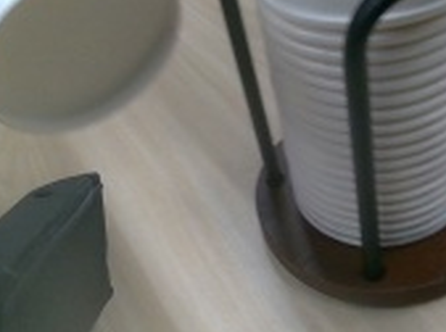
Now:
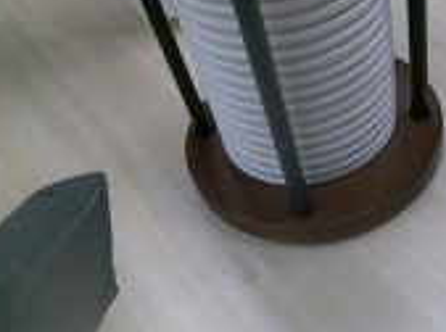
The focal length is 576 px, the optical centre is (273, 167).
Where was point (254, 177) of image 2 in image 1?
[328, 236]
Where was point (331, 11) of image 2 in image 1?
[430, 92]
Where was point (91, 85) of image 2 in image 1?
[159, 118]
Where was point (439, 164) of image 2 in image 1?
out of view
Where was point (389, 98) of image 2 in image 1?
out of view
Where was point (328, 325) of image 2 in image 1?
out of view
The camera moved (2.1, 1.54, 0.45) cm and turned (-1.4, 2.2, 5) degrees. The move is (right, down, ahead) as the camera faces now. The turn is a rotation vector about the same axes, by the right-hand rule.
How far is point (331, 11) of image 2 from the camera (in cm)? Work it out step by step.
In image 1: (430, 92)
Lens distortion: small
Without the rotation = (430, 92) rotated by (1.4, -2.2, -5) degrees = (399, 66)
Parallax in x = 399 - 331 = 68 px
Pixels from centre = 399 - 273 = 126 px
Depth = (focal length × move right - pixels from centre × move ahead) / parallax = (576 × 2.1 - 126 × 0.45) / 68 = (1209.6 - 56.7) / 68 = 1152.9 / 68 = 17.0 cm
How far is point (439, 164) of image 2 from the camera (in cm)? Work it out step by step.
In image 1: out of view, so can't triangulate
Depth by eye ≈ 22.6 cm
